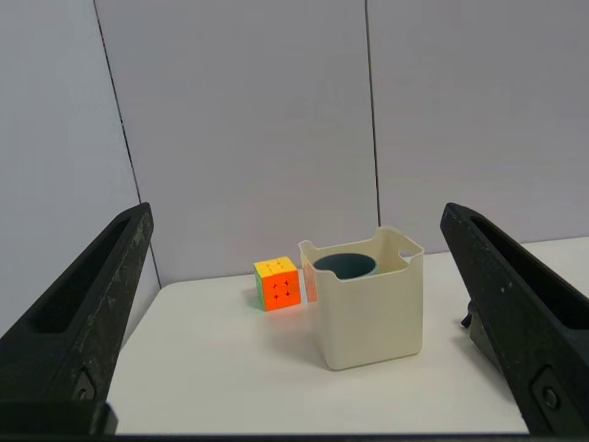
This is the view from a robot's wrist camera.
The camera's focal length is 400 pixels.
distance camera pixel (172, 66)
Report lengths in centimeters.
About 59.6 cm.
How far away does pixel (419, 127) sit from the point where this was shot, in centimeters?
About 63.8 cm.
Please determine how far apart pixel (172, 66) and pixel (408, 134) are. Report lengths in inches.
About 15.1 in.
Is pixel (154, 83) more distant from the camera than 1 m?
No.
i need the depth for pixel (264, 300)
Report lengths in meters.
About 0.571 m.
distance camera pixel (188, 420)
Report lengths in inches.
About 15.4 in.
